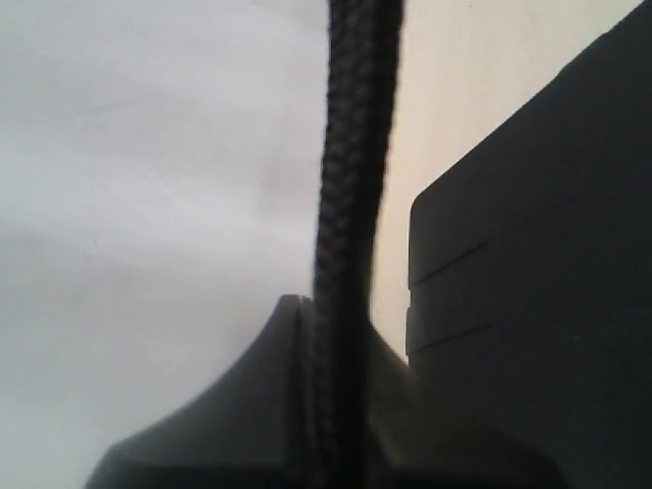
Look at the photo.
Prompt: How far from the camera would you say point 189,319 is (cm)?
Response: 46.0 centimeters

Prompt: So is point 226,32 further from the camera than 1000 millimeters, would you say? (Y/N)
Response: N

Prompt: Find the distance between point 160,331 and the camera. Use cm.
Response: 44.9 centimeters

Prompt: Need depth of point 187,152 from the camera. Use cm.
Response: 50.0 centimeters

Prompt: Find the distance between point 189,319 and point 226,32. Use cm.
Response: 31.3 centimeters

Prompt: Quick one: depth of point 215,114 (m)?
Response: 0.522 meters

